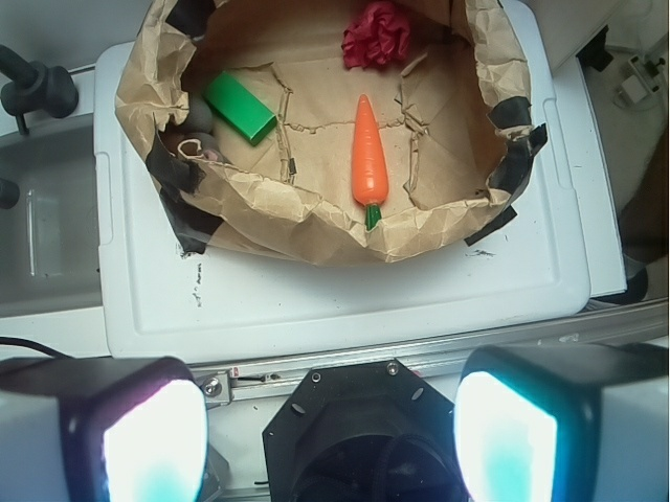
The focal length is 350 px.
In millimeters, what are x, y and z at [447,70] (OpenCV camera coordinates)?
(116, -166, 300)

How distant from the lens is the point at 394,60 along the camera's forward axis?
30.2 centimetres

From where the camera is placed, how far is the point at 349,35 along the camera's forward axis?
0.955ft

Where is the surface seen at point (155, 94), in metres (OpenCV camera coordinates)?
(-0.100, -0.100, 0.207)

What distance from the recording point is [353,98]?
11.82 inches

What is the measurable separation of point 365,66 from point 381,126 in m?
0.056

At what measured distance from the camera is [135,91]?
0.206 meters

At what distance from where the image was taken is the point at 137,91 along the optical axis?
0.206 metres

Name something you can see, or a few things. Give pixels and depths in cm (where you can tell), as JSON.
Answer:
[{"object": "brown paper nest", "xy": [262, 214]}, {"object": "red paper", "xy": [377, 32], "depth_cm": 28.2}, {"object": "green block", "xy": [241, 105]}, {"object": "white bench", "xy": [345, 302]}, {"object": "orange carrot", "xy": [367, 155]}]

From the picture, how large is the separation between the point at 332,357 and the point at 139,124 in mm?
222

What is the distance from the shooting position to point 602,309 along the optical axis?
11.56 inches

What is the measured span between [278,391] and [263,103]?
25.0cm

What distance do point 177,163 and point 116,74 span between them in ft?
0.652

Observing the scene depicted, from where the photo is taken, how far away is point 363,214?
28.9 cm

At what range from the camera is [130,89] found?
20.7cm
